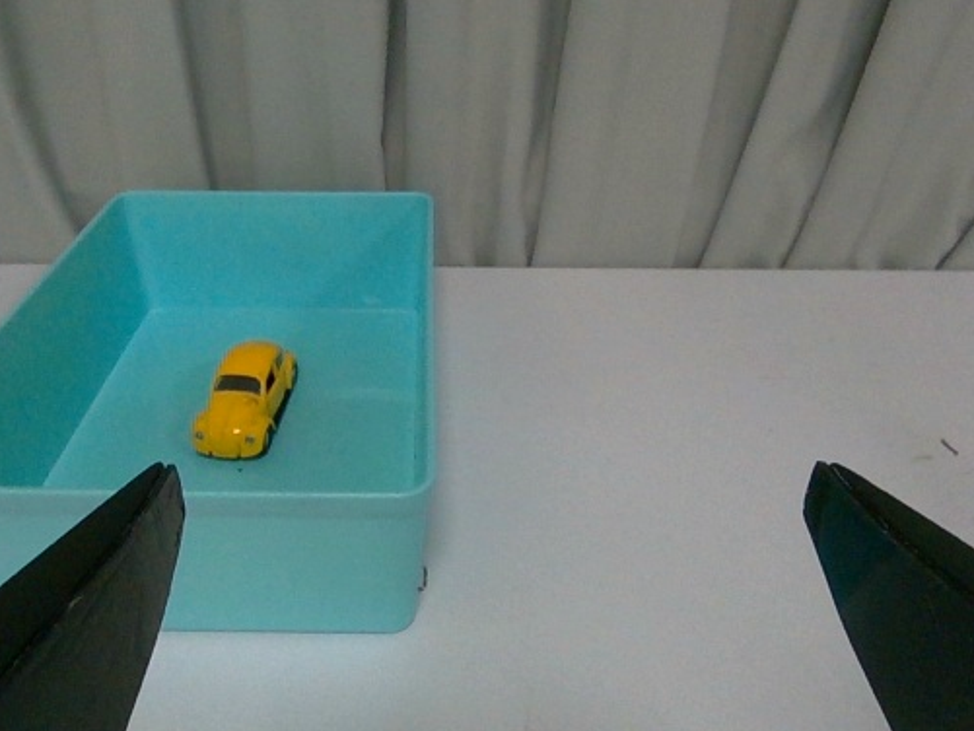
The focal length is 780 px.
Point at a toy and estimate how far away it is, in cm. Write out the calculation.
Pixel: (255, 374)
Edges: (222, 458), (268, 343)
Span in the image = √((268 - 222)² + (458 - 343)²) = 124 px
Real span ≈ 7.8 cm
Depth = focal length × real span / span in the image = 780 × 7.8 / 124 = 49.1 cm
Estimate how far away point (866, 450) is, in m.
0.494
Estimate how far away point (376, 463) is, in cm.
47.2
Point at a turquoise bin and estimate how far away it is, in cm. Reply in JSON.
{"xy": [84, 391], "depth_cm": 50.7}
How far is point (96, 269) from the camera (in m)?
0.539
